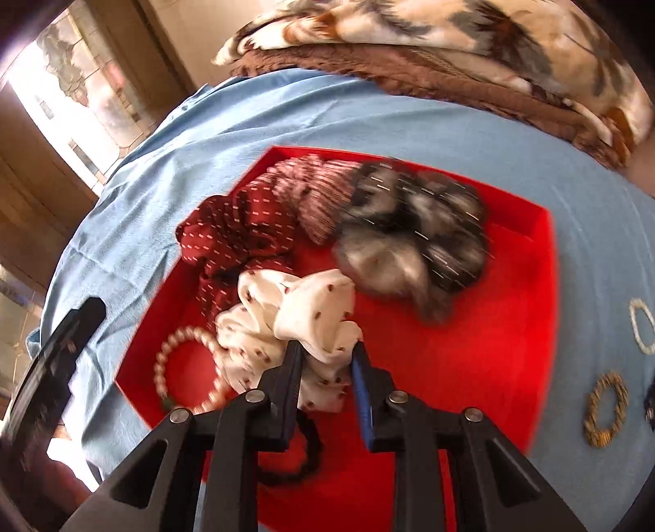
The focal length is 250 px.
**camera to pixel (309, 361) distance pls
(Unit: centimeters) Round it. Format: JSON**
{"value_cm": 10}

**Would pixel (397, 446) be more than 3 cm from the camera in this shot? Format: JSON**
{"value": true}

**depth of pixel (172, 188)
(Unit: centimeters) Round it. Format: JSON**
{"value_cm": 26}

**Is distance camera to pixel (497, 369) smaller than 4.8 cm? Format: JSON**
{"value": false}

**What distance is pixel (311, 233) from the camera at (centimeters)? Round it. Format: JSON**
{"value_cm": 17}

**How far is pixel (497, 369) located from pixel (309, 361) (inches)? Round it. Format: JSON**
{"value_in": 4}

